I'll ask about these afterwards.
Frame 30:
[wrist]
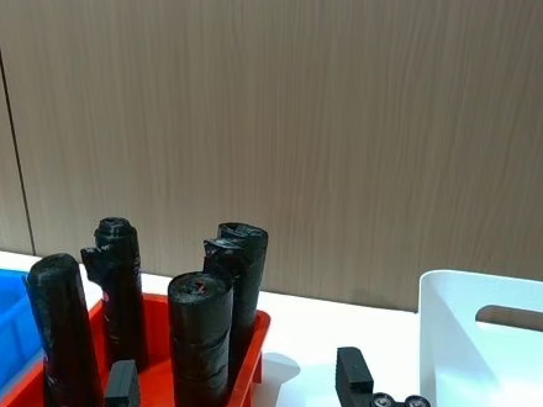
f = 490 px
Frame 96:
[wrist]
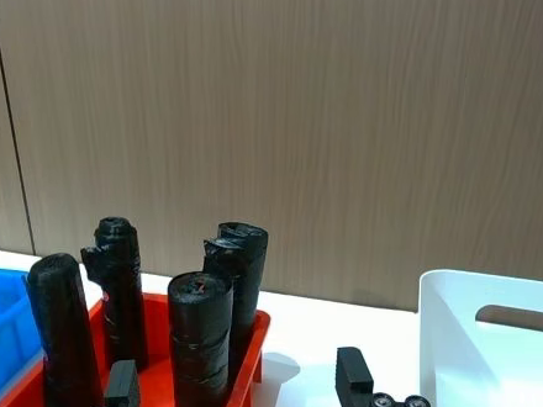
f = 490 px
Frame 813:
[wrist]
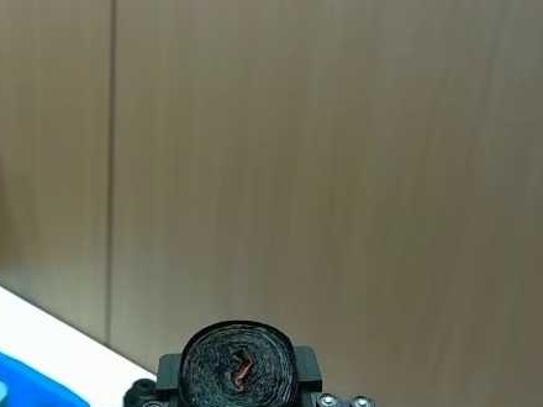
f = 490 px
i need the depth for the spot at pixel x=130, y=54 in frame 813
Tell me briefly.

That's 592mm.

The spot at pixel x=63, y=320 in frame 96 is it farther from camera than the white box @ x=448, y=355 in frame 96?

nope

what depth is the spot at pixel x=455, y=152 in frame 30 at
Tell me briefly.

Roughly 550mm.

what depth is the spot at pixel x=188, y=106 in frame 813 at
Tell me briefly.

It's roughly 558mm from the lens.

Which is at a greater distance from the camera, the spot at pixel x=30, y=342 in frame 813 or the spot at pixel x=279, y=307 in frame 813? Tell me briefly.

The spot at pixel x=30, y=342 in frame 813 is further.

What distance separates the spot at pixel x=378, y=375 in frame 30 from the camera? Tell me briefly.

Around 509mm.

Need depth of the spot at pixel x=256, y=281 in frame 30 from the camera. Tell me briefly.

Roughly 432mm.

